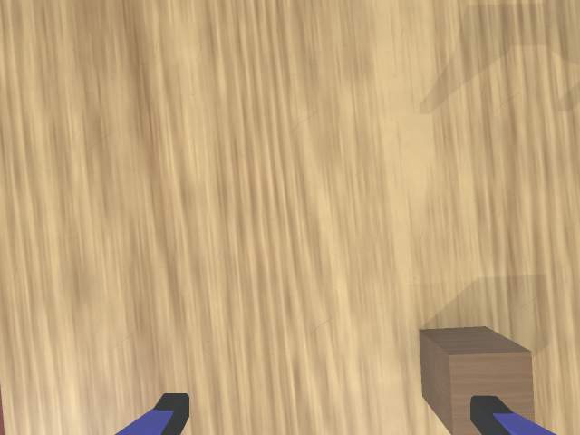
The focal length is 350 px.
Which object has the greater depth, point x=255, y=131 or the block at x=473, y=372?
point x=255, y=131
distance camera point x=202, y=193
28.8 cm
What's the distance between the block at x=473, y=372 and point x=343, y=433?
12.0 cm
